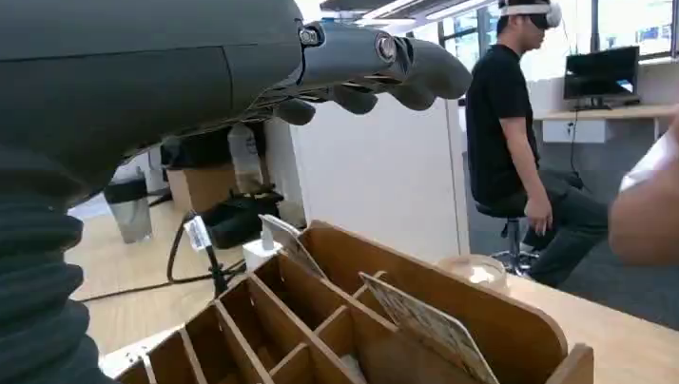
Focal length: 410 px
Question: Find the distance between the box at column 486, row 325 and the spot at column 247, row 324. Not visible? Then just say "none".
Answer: 0.177 m.

